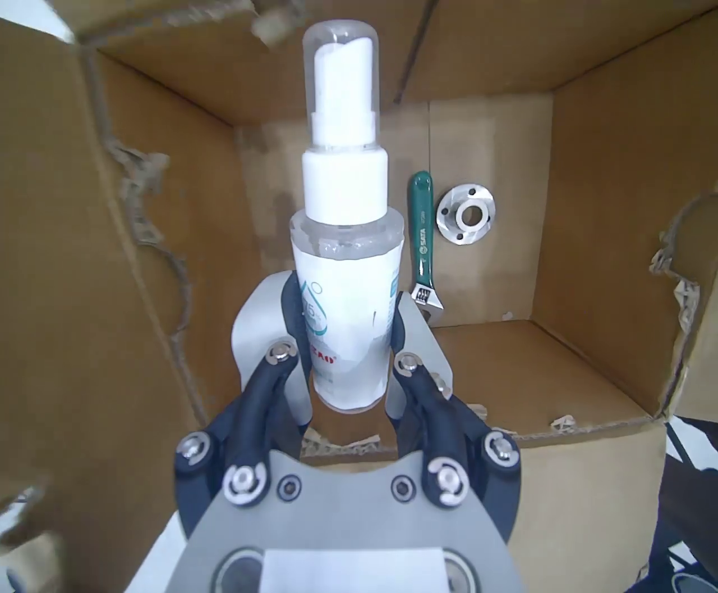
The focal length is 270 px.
**Is the metal flange at column 465, row 216 more in the foreground than the point at column 454, row 494?**
No

**Is the green-handled wrench at column 422, row 237 more in the foreground than the box at column 606, row 186?**
No

**Is the spray bottle at column 344, row 269 more in the foreground than the point at column 208, row 249?**
Yes

**Is the point at column 95, row 336 more in the foreground than the point at column 366, row 461?**
Yes

**Is the point at column 597, row 112 more in the foreground than the point at column 318, row 494?**
No

**What's the camera depth reading for the point at column 120, row 206? A rough figure will do. Spell it out.**
Twelve centimetres

